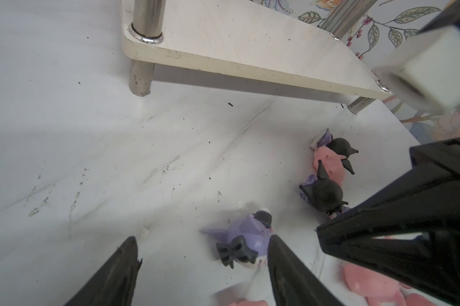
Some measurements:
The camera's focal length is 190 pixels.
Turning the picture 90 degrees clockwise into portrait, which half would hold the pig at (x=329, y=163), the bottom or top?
bottom
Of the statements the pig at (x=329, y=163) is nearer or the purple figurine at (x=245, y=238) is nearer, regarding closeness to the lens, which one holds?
the purple figurine is nearer
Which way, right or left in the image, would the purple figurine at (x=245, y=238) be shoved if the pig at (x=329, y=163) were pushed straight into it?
left
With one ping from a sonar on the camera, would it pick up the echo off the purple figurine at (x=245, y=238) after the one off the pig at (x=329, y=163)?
no
